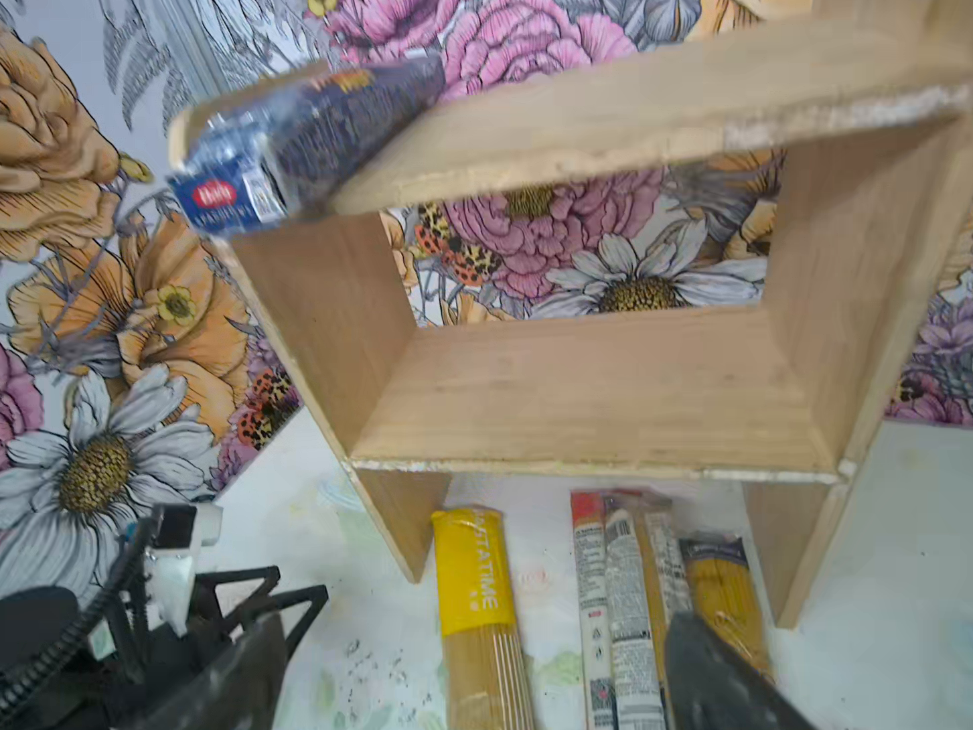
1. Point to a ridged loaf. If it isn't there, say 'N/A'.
N/A
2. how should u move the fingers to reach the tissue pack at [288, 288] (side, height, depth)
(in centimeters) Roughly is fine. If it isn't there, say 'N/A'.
N/A
3. Does this frame include the dark blue Barilla pack? (Y/N)
Y
